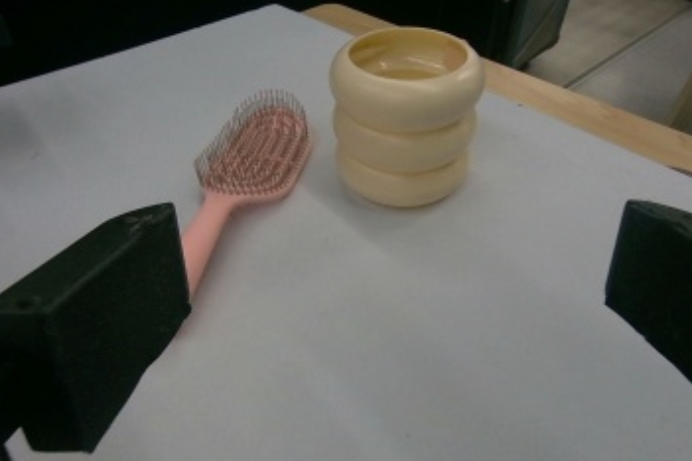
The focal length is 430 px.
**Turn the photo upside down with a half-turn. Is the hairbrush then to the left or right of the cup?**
right

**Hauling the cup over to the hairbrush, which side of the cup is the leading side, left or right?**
left

